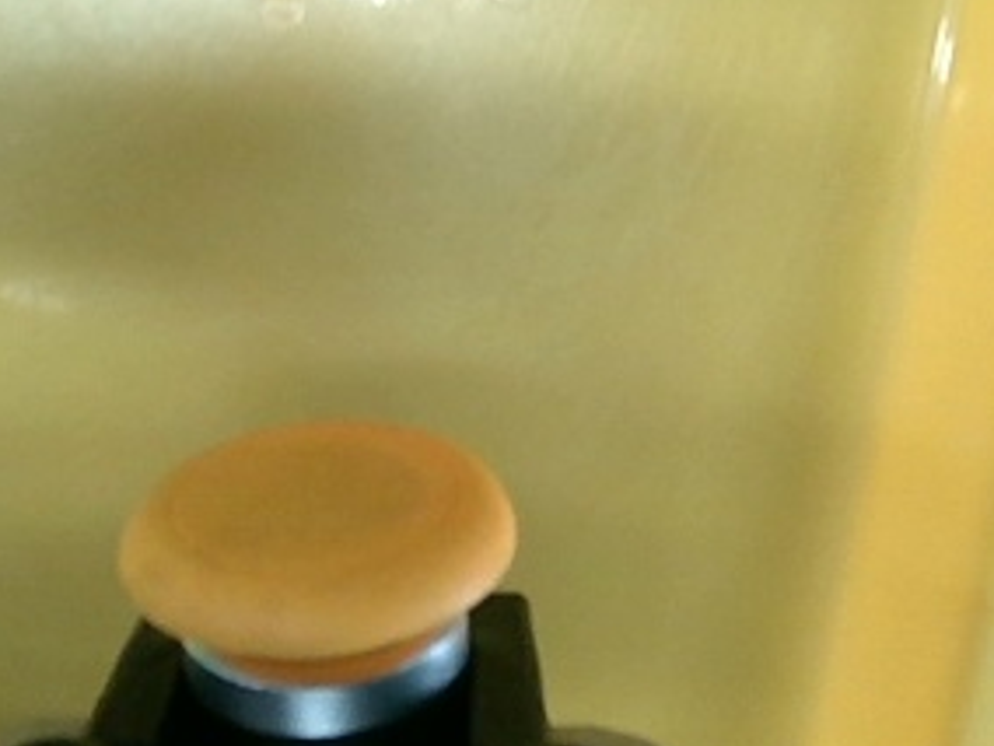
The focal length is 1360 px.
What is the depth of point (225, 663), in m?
0.132
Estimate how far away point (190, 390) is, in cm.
20.9
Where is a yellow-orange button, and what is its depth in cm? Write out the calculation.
Position in the image: (316, 544)
Endpoints: (120, 551), (516, 551)
Apparent span = 516 - 120 = 396 px
Real span ≈ 4.1 cm
Distance = focal length × real span / apparent span = 1360 × 4.1 / 396 = 14.1 cm
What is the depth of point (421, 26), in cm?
20.8
